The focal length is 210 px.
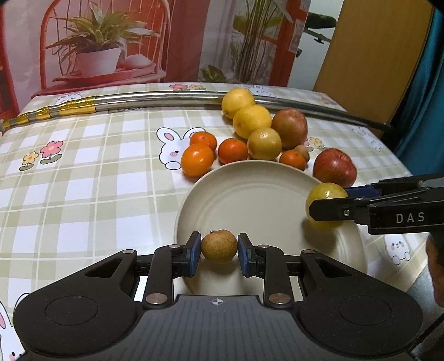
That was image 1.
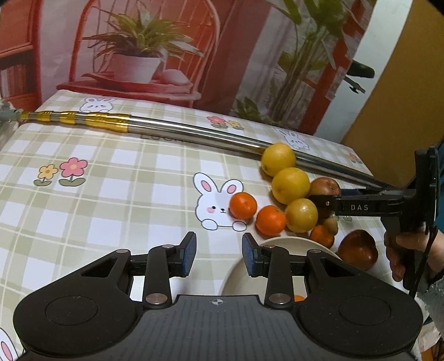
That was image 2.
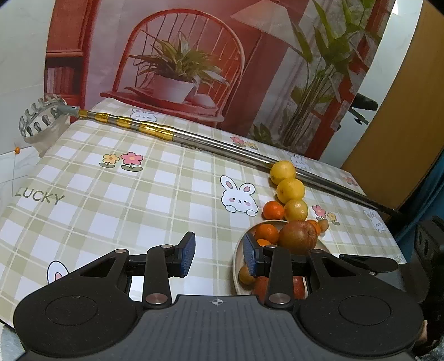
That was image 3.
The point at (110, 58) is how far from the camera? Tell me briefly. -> I'd estimate 0.516 meters.
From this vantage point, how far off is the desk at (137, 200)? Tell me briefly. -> Roughly 0.279 meters from the viewpoint.
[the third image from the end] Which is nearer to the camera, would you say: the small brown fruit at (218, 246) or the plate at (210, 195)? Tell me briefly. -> The small brown fruit is the nearer one.
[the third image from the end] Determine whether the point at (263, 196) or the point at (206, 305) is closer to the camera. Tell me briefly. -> The point at (206, 305) is in front.
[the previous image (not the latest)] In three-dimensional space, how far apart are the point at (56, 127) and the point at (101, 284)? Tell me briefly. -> I'd say 0.334 meters.
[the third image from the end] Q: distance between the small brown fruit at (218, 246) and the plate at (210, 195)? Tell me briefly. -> I get 0.077 meters.
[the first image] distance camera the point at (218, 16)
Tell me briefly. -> Maybe 0.487 meters.
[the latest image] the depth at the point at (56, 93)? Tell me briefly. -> About 0.526 meters.
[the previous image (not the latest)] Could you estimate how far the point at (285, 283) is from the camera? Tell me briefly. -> It's roughly 0.067 meters from the lens.
